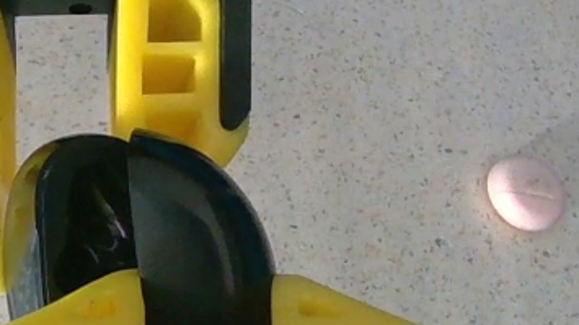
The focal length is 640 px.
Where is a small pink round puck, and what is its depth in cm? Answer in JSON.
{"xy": [527, 191], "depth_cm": 39.6}
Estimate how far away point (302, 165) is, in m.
0.399
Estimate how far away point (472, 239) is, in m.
0.396
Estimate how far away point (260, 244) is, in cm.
8.9
